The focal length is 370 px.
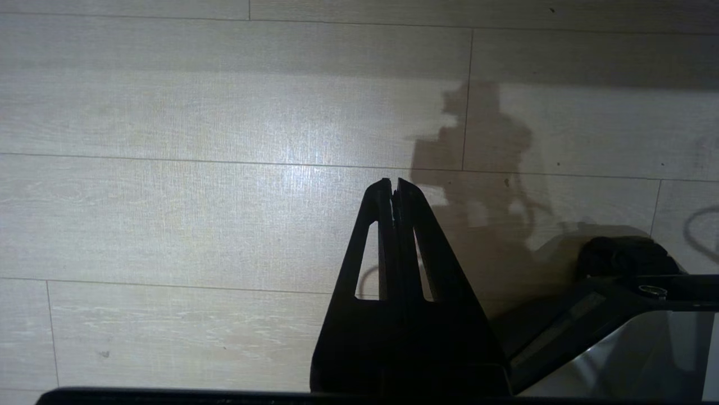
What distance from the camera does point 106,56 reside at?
509 millimetres

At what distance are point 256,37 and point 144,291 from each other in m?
0.423

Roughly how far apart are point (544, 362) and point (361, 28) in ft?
1.471

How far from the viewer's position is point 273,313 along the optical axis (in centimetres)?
57.3

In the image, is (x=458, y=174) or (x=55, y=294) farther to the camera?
(x=55, y=294)

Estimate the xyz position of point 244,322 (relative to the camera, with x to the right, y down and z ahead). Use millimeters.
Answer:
(-187, 186, 578)

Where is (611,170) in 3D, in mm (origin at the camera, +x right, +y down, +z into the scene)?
(358, -50, 522)

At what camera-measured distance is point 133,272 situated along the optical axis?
1.861 feet

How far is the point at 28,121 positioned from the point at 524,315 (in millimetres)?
792

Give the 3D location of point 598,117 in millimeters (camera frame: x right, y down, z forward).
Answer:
(330, -122, 509)

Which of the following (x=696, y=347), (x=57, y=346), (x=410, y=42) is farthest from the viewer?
(x=57, y=346)

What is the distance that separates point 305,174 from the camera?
533 millimetres

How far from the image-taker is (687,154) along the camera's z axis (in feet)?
1.690

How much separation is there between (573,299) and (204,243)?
19.32 inches

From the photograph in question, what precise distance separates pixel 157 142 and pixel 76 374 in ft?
1.384

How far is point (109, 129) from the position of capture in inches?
20.78

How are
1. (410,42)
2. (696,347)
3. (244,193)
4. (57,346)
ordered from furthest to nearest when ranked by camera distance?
(57,346) > (244,193) > (410,42) > (696,347)

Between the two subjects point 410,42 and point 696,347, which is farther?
point 410,42

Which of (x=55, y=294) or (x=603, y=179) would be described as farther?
(x=55, y=294)

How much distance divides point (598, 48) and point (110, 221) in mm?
744

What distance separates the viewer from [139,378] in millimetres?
602

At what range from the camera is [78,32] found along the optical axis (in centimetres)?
50.5

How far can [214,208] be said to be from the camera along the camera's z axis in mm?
545
